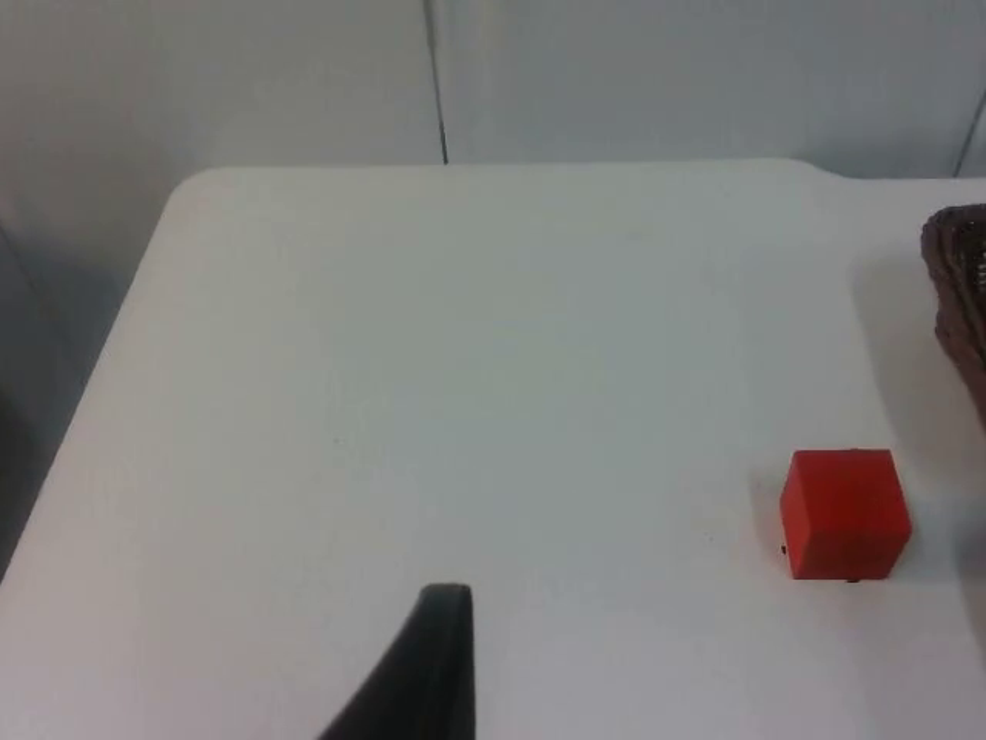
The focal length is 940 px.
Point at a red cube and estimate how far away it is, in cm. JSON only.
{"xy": [843, 509], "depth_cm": 46.9}
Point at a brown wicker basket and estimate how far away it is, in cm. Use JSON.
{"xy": [952, 238], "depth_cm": 56.4}
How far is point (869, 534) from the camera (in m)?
0.462
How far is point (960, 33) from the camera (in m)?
0.648
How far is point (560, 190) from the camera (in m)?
0.721
